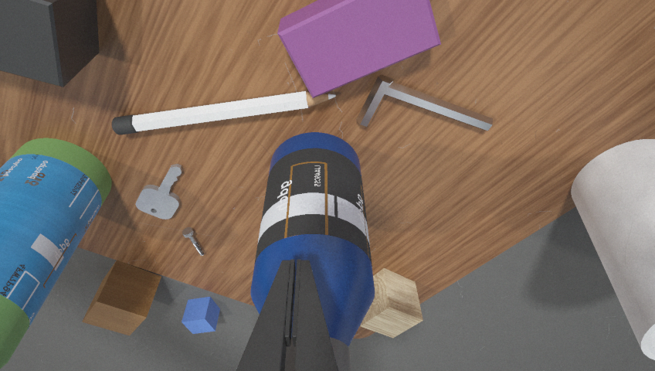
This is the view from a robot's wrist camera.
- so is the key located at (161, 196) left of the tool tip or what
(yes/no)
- yes
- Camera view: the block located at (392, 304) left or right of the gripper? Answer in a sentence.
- To reach the block located at (392, 304), the hand has to go right.
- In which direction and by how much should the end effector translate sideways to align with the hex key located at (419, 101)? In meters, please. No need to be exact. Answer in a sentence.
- The lateral offset of the hex key located at (419, 101) from the gripper fingertips is 0.06 meters to the right.
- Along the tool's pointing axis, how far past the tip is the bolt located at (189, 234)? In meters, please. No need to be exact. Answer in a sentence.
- The axial distance from the jaws to the bolt located at (189, 234) is 0.09 meters.
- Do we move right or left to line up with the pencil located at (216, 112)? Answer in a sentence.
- To line up with the pencil located at (216, 112), the gripper must shift left.
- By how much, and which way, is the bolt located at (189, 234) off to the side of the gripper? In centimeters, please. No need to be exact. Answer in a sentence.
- The side-to-side move that centers the gripper on the bolt located at (189, 234) is 8 centimeters to the left.
